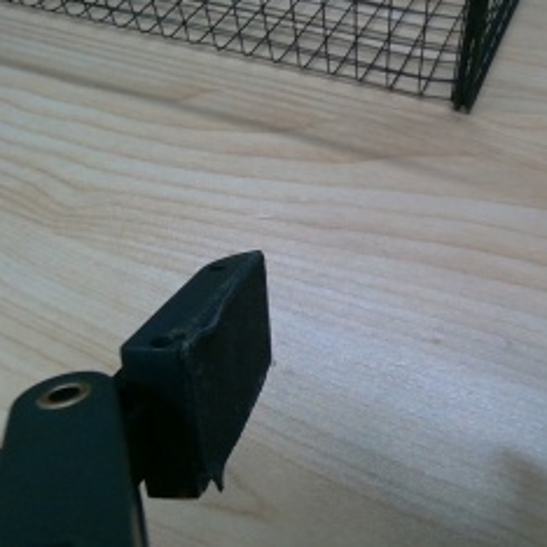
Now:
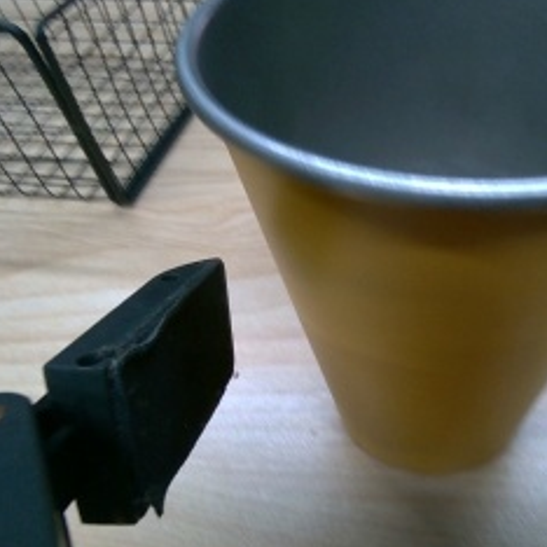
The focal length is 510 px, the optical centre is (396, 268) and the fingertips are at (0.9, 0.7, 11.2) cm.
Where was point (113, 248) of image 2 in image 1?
[460, 155]
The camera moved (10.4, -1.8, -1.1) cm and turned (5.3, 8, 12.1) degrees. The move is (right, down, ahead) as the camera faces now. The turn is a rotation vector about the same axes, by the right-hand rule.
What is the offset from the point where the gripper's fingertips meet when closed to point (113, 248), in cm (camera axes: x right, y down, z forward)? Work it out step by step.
Same point in image 1: (460, 155)
Lens distortion: small
Without the rotation = (460, 155) rotated by (-5.3, -8, -12.1) degrees = (369, 201)
Parallax in x = 369 - 113 = 256 px
Pixels from centre = 369 - 396 = -27 px
Depth = (focal length · move right - pixels from centre · move ahead) / parallax = (510 · 10.4 - (-27) · (-1.1)) / 256 = (5304 - 29.7) / 256 = 5274.3 / 256 = 20.6 cm
Right of the camera = (x - centre x) · depth / focal length = (113 - 396) · 20.6 / 510 = -11.4 cm
Down from the camera = (y - centre y) · depth / focal length = (248 - 268) · 20.6 / 510 = -0.8 cm
Offset = (right, down, depth) - fingertips = (-11.4, -0.8, 20.6) - (0.9, 0.7, 11.2) = (-12.3, -1.5, 9.4) cm
Between the fingers? no
